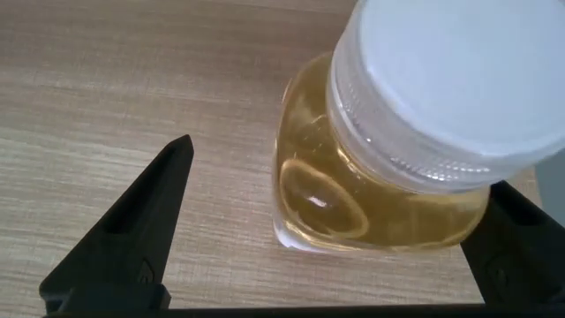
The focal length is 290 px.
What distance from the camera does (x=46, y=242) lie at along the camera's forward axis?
180 millimetres

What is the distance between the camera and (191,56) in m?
0.24

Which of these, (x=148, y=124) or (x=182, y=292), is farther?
(x=148, y=124)

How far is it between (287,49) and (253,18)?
0.147 ft

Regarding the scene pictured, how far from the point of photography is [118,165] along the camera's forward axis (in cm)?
20.0

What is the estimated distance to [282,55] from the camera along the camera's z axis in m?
0.24

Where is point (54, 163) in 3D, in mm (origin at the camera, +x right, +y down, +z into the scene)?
(-158, 5, 199)

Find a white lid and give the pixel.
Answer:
(459, 71)

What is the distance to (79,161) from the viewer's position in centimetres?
20.0

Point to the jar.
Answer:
[371, 195]

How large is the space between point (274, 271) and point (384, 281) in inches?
2.74

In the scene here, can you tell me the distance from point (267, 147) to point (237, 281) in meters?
0.09

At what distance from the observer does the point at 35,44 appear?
0.23m

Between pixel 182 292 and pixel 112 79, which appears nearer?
pixel 182 292

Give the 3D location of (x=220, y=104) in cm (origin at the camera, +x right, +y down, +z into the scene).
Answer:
(-4.6, -4.0, 22.1)

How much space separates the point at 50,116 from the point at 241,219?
163mm

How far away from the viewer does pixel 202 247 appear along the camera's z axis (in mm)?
182

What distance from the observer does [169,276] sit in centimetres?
17.5
